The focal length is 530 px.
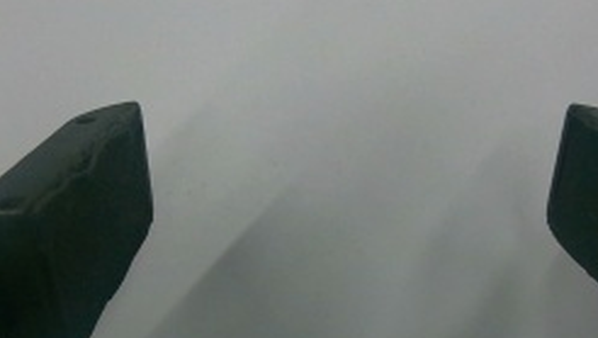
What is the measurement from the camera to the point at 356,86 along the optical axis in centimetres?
13.7

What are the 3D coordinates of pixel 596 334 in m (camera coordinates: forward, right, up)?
(0.107, 0.062, -0.034)

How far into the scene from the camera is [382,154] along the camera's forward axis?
0.421 ft

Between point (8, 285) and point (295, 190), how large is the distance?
67 mm

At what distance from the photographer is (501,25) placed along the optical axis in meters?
0.142

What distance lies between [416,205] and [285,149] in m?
0.035

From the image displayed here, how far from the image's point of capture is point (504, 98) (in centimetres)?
13.2

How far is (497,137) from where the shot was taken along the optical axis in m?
0.127

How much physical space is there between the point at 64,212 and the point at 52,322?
0.015 metres

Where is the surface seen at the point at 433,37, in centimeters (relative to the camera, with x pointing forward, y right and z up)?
(14.2, 3.7, 3.6)

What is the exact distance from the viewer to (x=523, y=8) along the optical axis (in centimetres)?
14.5

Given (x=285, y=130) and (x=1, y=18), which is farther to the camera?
(x=1, y=18)

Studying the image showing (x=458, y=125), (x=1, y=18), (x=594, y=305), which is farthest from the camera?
(x=1, y=18)

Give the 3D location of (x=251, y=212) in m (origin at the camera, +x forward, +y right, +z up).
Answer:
(0.125, -0.011, -0.010)

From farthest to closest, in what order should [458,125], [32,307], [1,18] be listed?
[1,18] → [458,125] → [32,307]

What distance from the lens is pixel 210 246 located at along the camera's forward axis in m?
0.123

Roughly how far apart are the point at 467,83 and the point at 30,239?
10.7 centimetres

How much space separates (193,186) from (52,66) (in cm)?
5.7

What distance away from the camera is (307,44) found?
5.68 inches

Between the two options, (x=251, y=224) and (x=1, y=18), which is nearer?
(x=251, y=224)

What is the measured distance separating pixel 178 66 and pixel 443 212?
80 mm

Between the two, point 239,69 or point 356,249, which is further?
point 239,69

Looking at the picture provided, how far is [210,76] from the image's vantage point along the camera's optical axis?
5.60 inches
